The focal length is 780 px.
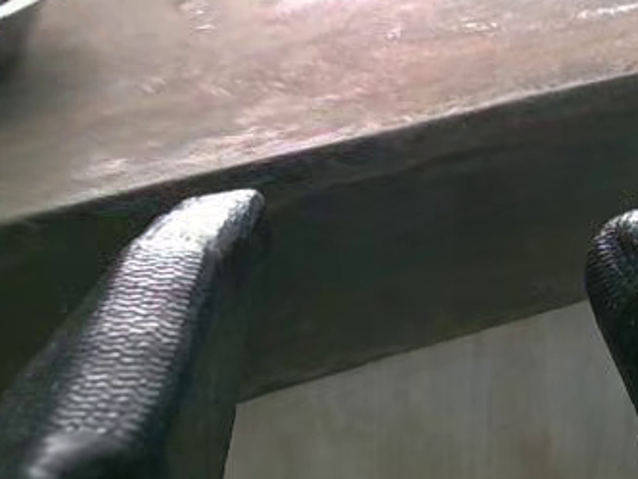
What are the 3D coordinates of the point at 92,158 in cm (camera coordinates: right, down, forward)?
(-5.9, -2.2, 20.8)

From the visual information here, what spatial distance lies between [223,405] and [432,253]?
140 mm

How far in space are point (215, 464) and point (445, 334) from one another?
15.9 centimetres

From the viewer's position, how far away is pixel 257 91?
230 mm

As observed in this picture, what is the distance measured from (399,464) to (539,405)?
0.06 meters

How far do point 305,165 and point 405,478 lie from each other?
0.16m

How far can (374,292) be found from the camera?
21.8 centimetres

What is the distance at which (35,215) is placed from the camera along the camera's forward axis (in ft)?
0.62

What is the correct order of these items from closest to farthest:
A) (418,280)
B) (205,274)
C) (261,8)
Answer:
(205,274)
(418,280)
(261,8)

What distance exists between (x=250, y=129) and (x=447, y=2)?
10.7 cm

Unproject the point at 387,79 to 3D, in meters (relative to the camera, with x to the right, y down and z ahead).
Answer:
(0.020, -0.046, 0.222)

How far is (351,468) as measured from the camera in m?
0.29

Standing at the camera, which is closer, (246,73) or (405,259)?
(405,259)

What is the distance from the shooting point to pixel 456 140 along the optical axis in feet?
0.65

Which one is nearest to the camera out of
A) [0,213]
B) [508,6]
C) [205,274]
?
[205,274]

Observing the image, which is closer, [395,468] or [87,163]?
[87,163]

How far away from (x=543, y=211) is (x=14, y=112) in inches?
6.35

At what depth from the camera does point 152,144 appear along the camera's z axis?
0.688ft

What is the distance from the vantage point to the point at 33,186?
0.655 ft

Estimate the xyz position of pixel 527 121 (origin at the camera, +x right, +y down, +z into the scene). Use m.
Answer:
(0.054, -0.031, 0.198)

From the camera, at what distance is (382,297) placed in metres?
0.22

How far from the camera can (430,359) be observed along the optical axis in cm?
26.6
